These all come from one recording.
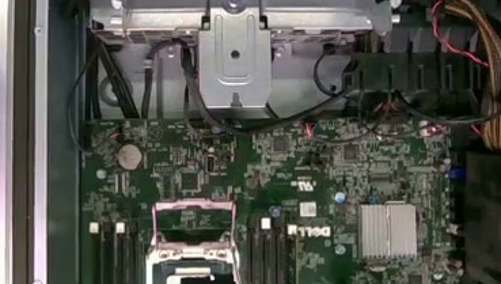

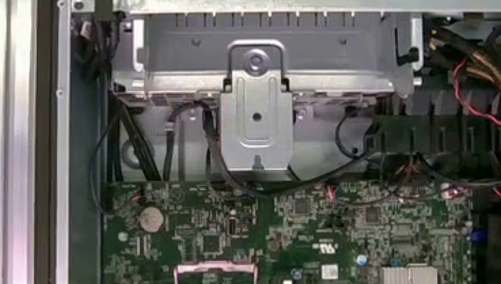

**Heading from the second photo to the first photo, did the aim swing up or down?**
Down.

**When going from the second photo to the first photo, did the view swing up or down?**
Down.

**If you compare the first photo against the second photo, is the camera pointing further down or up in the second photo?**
Up.

